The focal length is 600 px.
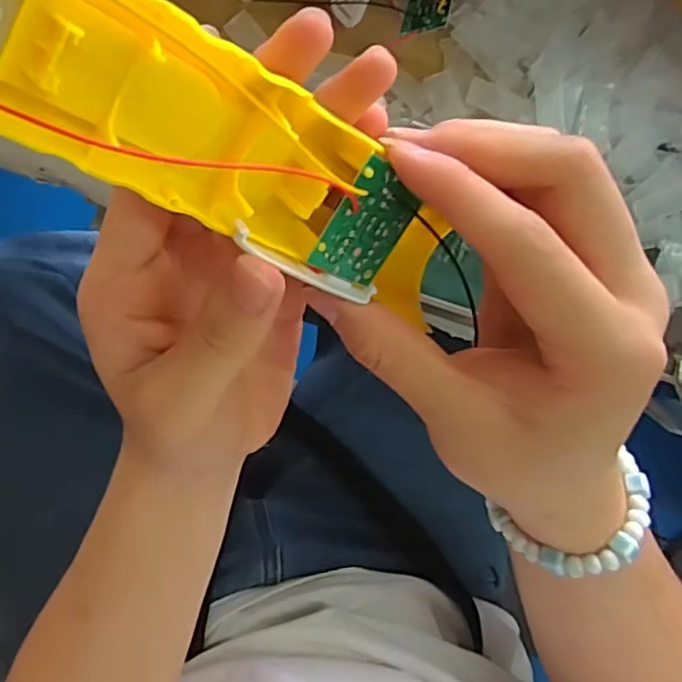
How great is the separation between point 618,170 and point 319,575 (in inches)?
12.97

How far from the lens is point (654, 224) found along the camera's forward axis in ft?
1.253

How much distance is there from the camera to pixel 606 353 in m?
0.163

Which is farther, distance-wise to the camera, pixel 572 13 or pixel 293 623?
pixel 293 623

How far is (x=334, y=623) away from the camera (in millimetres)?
397

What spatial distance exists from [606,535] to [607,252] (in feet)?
0.372

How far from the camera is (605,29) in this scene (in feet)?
1.142

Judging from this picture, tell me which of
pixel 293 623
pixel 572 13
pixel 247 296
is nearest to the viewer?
pixel 247 296

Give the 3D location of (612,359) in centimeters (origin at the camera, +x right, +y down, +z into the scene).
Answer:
(6.8, 0.4, 16.4)

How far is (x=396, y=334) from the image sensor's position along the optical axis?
179mm

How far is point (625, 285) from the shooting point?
173 millimetres

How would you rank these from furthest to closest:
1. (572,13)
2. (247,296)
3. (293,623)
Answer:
1. (293,623)
2. (572,13)
3. (247,296)

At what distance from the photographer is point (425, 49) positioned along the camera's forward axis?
351mm

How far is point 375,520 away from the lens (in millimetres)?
505

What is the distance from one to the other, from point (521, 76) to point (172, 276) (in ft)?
0.875

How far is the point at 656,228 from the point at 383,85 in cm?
28.8

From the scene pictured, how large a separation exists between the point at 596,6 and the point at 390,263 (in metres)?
0.245

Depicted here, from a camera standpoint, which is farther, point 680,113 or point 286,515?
point 286,515

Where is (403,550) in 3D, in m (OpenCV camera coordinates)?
(0.044, 0.156, 0.477)

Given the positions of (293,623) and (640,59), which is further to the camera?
(293,623)

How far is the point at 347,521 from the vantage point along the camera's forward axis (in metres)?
0.500

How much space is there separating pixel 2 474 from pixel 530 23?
1.551 ft

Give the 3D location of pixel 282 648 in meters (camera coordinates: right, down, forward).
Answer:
(-0.037, 0.182, 0.373)
